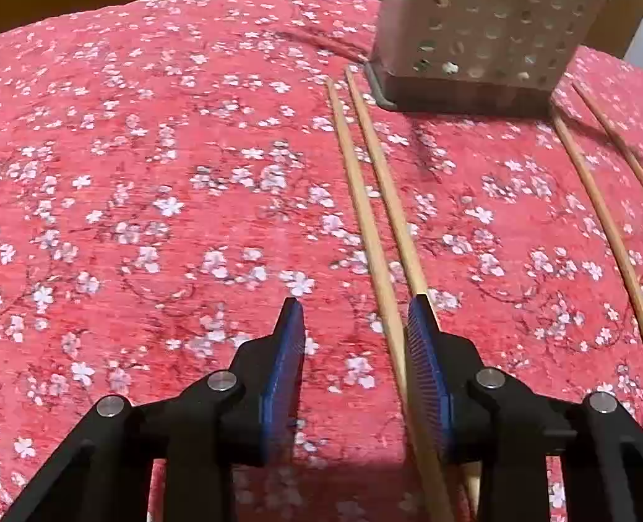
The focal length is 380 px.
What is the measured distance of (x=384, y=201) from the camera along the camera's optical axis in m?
0.175

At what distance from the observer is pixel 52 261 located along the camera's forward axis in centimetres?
14.4

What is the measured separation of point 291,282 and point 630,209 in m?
0.219

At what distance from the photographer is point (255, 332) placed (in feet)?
0.457

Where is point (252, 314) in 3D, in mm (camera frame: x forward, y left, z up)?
(143, 26, -21)

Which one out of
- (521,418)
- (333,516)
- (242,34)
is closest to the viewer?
(521,418)

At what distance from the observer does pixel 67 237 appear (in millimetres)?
151

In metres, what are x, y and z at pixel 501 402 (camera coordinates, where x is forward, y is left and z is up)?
(0.071, -0.037, -0.031)

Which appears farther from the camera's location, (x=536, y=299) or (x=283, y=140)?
(x=283, y=140)

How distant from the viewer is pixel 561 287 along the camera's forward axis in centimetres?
15.6

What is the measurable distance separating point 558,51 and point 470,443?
0.234 m

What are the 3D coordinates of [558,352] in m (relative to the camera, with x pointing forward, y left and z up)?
(0.139, -0.100, -0.043)

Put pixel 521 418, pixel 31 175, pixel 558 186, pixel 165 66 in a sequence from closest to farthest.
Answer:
pixel 521 418
pixel 31 175
pixel 558 186
pixel 165 66

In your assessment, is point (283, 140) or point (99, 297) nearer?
point (99, 297)

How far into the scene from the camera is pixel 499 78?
19.8 centimetres

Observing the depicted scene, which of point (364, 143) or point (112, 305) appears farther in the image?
point (364, 143)

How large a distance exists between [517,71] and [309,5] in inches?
7.86

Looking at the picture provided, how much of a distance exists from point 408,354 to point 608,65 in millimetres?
444

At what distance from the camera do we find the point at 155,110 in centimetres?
19.9

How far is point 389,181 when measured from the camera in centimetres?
17.6

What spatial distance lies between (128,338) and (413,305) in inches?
4.15

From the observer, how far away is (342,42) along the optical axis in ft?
0.833

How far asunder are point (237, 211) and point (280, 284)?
4.0 centimetres
